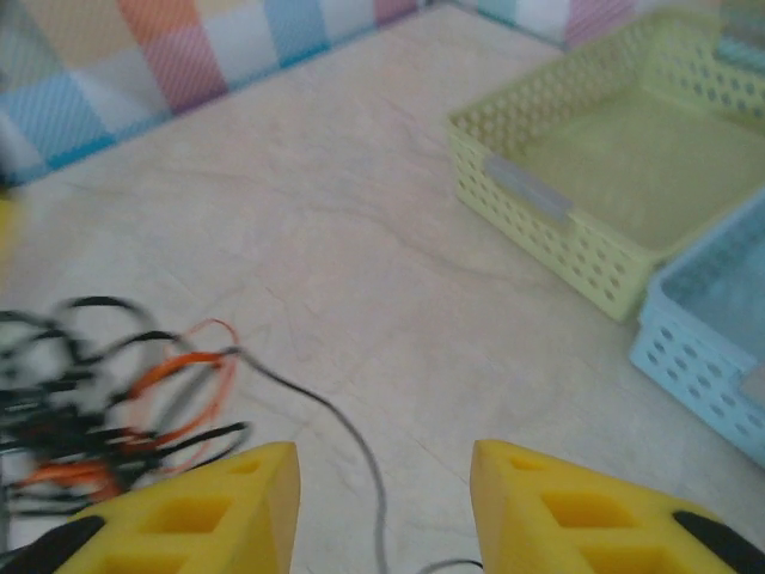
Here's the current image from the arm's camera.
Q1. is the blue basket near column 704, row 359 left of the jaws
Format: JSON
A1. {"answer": false}

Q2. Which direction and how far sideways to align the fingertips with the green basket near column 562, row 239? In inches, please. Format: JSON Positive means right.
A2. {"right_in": 5.2}

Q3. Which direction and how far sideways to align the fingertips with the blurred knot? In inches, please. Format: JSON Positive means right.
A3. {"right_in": -8.1}

